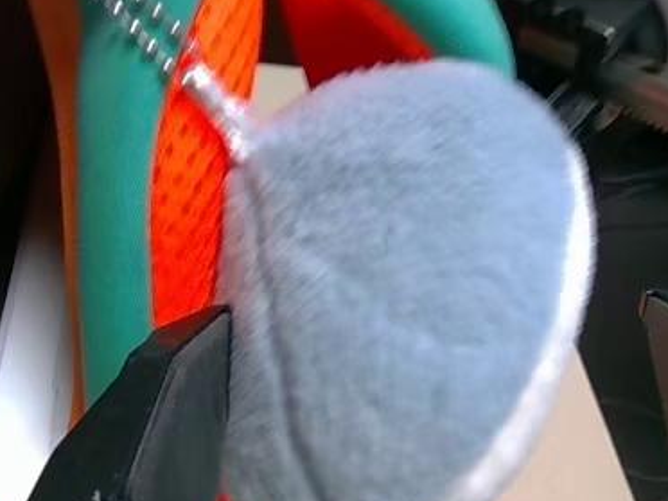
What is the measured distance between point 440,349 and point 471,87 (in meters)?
0.05

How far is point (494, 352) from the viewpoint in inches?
4.40

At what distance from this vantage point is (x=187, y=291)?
0.453 ft

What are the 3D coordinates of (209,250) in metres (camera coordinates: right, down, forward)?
(-0.024, 0.000, 0.139)

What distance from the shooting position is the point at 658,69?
0.21 meters

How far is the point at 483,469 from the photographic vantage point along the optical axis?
0.11 m

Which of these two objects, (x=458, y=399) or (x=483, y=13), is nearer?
(x=458, y=399)

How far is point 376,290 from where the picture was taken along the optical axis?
0.12m

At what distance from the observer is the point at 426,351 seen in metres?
0.12

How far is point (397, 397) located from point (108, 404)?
0.04 metres

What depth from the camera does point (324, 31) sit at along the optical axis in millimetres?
157

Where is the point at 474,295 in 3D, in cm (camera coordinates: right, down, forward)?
(2.3, 0.8, 11.6)

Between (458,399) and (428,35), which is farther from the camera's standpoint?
(428,35)

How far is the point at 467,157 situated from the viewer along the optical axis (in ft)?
0.41

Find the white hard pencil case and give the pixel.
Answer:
[31,349]

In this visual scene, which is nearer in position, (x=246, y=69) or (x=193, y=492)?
(x=193, y=492)

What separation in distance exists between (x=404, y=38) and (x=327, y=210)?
0.05 m
